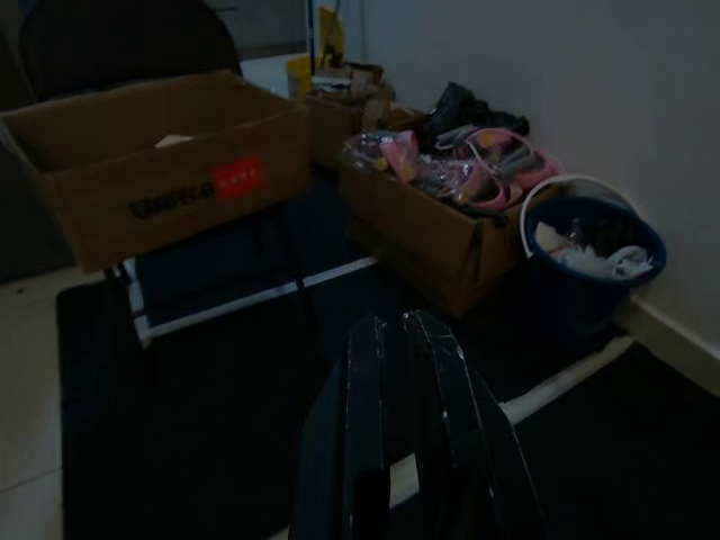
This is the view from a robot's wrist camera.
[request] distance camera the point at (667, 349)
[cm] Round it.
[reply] About 106 cm from the camera.
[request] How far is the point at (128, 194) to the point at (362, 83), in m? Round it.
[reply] It comes to 1.13 m.
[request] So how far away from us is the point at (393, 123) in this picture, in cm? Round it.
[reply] It's about 151 cm away.
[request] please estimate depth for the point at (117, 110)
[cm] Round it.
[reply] Roughly 91 cm from the viewpoint.
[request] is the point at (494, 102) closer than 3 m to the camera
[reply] Yes.
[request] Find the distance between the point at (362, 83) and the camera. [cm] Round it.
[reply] About 162 cm.
